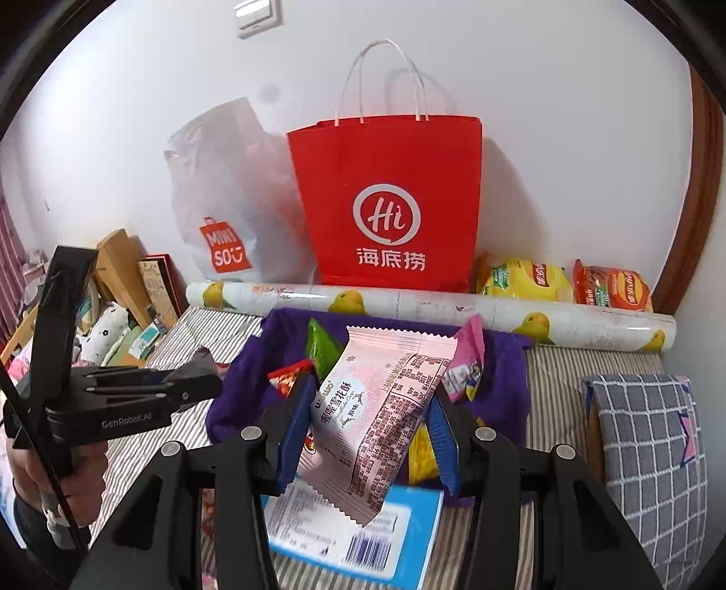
the pale pink packet at (386,409) z-depth (meters):
0.096
farther one between the red paper bag at (390,204) and the blue box at (363,531):
red paper bag
measured depth of the printed roll at (431,309) (meters):
0.341
dist pixel (198,441) to pixel (384,210) (meters):
0.373
depth reading for pixel (198,441) (meters):
0.277
closer to viewer pixel (434,230) vs pixel (280,474):
pixel (280,474)
pixel (553,122) camera distance (meters):
0.273
